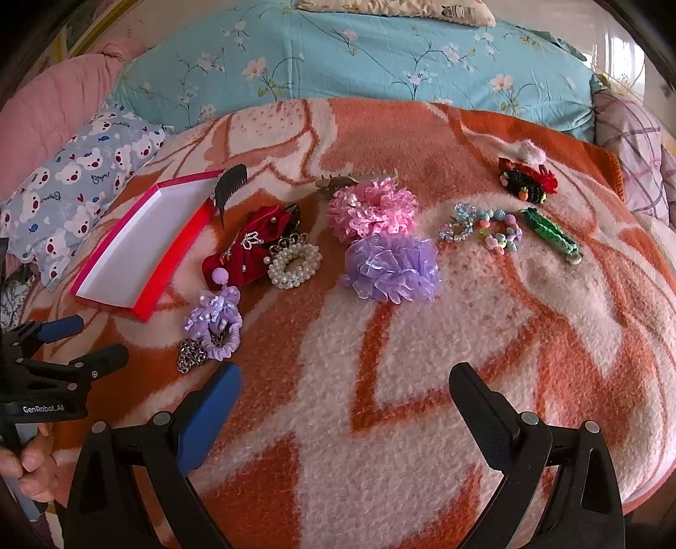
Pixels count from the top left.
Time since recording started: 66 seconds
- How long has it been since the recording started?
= 66 seconds
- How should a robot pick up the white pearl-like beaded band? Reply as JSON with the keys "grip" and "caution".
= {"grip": "pinch the beaded band gently from both sides", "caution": "avoid pulling hard, so the beads don't come loose"}
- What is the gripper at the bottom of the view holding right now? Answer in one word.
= Nothing
- If I'm looking through this camera, how far away is the spot at (x=565, y=328)? Measure in cm. Roughly is fine.
= 14
- How far from the camera would you say the red-black clip at pixel (x=526, y=179) is? Measure in cm. Roughly is fine.
= 27
- Please tell me the depth of the green clip at pixel (x=549, y=234) as seen from the camera. Measure in cm. Roughly is fine.
= 21
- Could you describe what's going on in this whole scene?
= A collection of hair accessories and beaded bracelets is spread out on an orange and cream patterned blanket, next to an open tray with a white inside and red-pink sides. Pillows and floral blue bedding surround the blanket, and black gripper jaws reach in from the bottom of the view.
